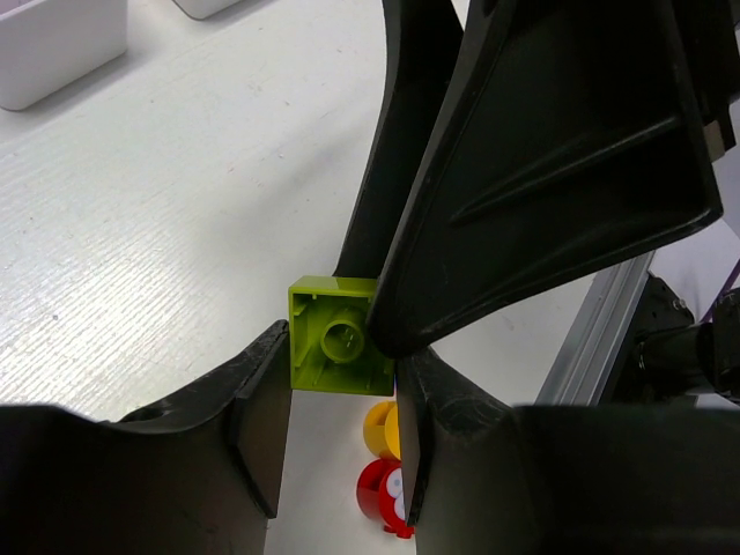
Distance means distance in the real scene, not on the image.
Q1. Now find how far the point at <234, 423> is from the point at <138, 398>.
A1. Just about 20.8 cm.

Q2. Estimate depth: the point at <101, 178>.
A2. 27.7 cm from the camera.

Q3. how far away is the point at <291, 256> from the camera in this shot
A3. Roughly 31.8 cm from the viewpoint.

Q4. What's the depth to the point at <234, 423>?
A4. Its depth is about 7.8 cm.

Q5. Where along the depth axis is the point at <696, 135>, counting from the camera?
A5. 8.7 cm.

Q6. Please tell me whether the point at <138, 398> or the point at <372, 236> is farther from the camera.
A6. The point at <138, 398>, I'd say.

